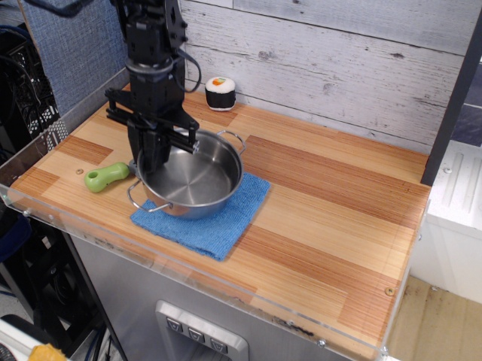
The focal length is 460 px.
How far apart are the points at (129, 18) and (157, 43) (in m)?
0.038
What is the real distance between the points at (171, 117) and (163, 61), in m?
0.049
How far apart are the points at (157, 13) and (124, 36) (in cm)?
3.5
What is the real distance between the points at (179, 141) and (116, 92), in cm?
8.3
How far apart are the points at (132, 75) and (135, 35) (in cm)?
3.8
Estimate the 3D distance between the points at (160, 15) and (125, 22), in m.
0.031
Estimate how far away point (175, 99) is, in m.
0.428
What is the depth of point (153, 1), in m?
0.332
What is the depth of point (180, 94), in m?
0.431
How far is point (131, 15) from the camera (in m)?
0.385
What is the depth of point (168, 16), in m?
0.357
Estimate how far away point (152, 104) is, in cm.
40.2
